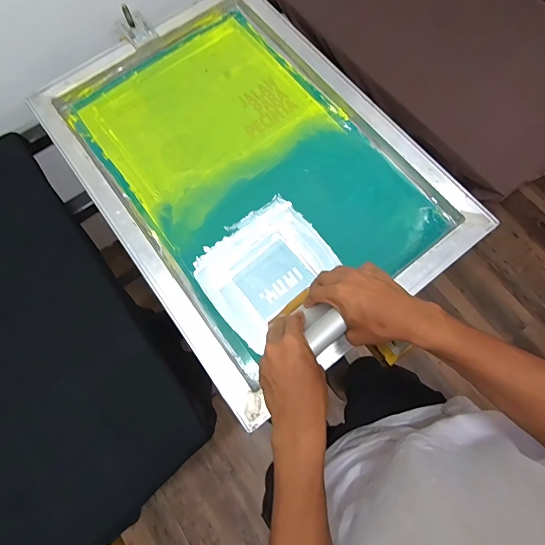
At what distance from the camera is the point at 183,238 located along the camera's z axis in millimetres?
566

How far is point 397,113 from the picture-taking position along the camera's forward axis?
2.061ft

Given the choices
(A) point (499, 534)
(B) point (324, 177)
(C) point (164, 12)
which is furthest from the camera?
(C) point (164, 12)

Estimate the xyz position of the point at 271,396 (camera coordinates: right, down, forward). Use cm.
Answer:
(-0.1, 12.6, 37.9)

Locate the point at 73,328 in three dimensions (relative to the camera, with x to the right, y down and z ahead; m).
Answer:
(-0.308, 0.084, 0.561)

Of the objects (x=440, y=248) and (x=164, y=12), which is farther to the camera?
(x=164, y=12)

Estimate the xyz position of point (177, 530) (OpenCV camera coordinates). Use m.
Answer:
(-0.304, 0.821, 1.210)

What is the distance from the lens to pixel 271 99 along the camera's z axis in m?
0.621

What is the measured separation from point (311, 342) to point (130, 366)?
1.056ft

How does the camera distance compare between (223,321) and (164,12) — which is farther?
(164,12)

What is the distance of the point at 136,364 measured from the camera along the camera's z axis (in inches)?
22.99

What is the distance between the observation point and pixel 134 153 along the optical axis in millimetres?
607

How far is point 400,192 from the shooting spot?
0.572m

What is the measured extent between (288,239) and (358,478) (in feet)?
1.092

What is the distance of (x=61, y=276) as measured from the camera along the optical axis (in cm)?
57.1

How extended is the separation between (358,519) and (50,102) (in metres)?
0.753

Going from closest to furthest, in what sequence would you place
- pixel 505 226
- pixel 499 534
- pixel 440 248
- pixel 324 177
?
1. pixel 499 534
2. pixel 440 248
3. pixel 324 177
4. pixel 505 226

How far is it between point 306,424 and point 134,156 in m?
0.506

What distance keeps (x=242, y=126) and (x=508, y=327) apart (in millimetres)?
1312

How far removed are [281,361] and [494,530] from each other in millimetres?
206

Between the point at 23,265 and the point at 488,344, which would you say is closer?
the point at 488,344

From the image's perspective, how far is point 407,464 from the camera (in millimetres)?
363

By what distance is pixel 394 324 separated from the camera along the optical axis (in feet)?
1.232
